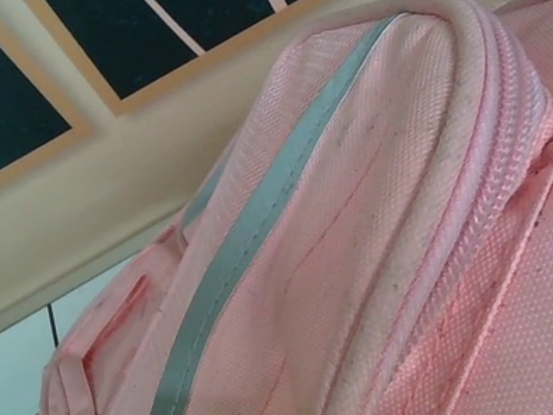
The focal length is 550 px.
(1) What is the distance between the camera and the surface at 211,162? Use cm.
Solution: 50.7 centimeters.
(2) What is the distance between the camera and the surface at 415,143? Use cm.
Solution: 8.7 centimeters.
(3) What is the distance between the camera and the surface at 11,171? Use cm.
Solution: 44.6 centimeters.
